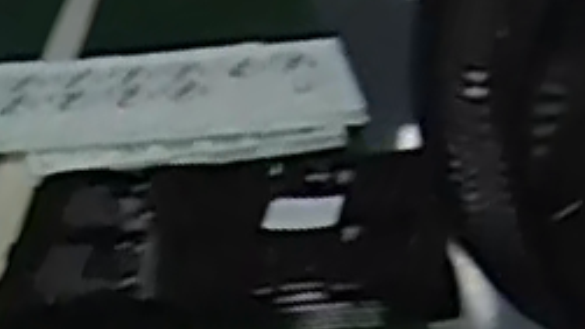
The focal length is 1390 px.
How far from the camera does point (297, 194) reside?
1.080m

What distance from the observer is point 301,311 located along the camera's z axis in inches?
36.61

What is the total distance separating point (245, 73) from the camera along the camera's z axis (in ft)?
4.741

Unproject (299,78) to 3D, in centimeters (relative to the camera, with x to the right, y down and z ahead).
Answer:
(0.7, -8.9, 144.2)

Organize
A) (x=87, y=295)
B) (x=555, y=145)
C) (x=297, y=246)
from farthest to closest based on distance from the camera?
1. (x=297, y=246)
2. (x=87, y=295)
3. (x=555, y=145)

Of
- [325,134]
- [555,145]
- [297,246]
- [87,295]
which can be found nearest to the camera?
[555,145]

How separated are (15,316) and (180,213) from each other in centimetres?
22.4

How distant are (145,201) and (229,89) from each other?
293 mm

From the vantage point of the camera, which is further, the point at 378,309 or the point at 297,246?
the point at 297,246

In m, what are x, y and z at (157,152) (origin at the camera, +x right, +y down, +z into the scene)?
(-0.120, -0.010, 1.230)

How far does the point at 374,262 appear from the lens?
40.07 inches

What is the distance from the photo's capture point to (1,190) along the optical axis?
1143 millimetres

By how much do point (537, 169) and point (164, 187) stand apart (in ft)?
1.802

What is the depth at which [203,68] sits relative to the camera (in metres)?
1.435

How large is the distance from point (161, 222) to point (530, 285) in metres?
0.444

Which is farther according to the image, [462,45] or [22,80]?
[22,80]

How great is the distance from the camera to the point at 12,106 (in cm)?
134.0

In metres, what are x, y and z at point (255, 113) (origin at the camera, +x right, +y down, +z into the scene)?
(-0.036, -0.049, 1.338)

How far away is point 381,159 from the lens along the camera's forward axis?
116.8 centimetres

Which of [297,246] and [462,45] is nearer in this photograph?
[462,45]

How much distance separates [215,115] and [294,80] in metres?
0.140

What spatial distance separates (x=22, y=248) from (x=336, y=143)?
1.371 ft

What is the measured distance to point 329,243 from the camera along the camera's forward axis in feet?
3.366
